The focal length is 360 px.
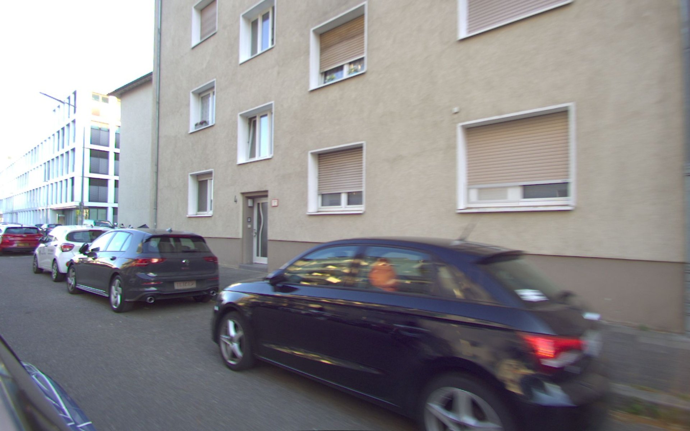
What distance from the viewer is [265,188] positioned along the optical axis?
10274 millimetres

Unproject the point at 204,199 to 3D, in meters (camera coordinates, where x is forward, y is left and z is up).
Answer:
(13.35, 5.02, 0.54)

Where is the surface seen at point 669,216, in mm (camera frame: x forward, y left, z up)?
(4658, -4290, -28)

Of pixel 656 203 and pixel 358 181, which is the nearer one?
pixel 656 203

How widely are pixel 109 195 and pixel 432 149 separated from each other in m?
49.0

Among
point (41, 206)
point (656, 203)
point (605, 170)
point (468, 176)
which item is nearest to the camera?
point (656, 203)

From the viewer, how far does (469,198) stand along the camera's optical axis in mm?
6657

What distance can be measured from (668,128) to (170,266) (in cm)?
757

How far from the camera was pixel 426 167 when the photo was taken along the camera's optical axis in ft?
22.8

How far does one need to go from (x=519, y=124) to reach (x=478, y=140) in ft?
2.32

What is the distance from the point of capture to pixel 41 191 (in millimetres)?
56436

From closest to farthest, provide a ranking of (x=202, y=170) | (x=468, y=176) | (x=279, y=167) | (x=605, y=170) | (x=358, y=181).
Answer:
(x=605, y=170) < (x=468, y=176) < (x=358, y=181) < (x=279, y=167) < (x=202, y=170)

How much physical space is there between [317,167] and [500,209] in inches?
182

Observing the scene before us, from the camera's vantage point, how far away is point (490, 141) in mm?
6446

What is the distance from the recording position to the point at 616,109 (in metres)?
5.04

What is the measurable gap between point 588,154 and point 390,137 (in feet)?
11.6

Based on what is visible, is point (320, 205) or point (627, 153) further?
point (320, 205)

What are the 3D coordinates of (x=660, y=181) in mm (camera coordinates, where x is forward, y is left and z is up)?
(4715, -4218, 419)

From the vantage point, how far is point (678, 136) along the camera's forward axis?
4613 mm

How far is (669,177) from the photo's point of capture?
4643 mm

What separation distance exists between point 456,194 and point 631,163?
98.1 inches

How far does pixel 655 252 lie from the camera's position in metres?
4.71

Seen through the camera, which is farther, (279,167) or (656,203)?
(279,167)
